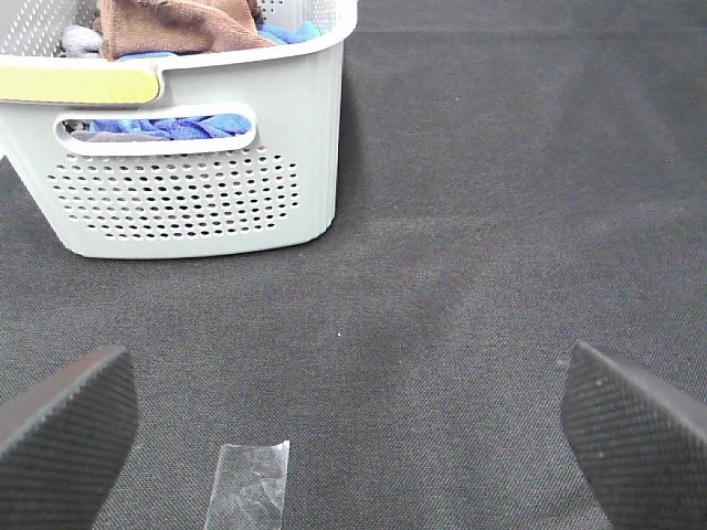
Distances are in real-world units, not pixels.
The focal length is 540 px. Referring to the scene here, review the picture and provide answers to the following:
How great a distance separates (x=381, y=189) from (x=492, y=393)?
0.210m

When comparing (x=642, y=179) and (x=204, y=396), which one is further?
(x=642, y=179)

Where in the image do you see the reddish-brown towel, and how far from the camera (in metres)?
[178, 24], 0.454 metres

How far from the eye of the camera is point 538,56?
652 mm

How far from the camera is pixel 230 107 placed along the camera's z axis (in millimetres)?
325

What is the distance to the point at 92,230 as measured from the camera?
406mm

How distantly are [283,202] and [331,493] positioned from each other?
0.197 meters

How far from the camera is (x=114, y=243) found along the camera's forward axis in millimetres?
419

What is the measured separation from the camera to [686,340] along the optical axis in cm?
39.5

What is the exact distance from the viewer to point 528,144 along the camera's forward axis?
0.543 m

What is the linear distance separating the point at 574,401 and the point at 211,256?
365 mm

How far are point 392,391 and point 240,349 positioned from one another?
11.1cm

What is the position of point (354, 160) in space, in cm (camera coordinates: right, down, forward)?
(0.2, -7.7, 52.3)

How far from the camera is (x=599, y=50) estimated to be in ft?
2.177

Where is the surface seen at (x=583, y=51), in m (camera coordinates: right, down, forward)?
(0.279, -0.228, 0.661)

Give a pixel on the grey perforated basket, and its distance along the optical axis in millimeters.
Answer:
[189, 188], 377 millimeters

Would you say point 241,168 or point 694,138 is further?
point 694,138

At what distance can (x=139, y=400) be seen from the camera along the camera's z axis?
363 millimetres
